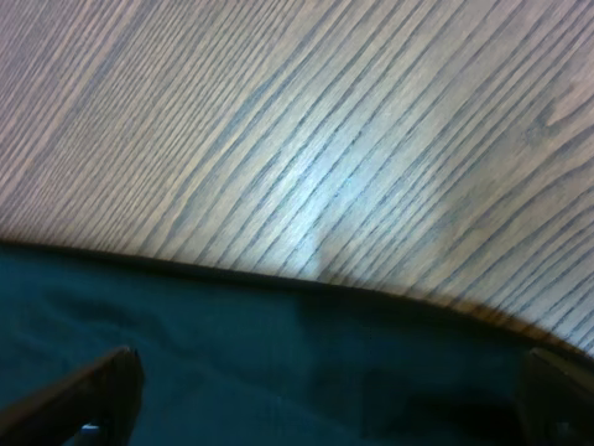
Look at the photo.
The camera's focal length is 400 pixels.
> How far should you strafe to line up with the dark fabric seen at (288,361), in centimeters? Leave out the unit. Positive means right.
-2.2
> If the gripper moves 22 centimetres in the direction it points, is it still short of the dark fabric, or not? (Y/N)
N
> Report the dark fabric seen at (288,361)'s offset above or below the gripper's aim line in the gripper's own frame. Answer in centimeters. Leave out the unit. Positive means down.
9.0
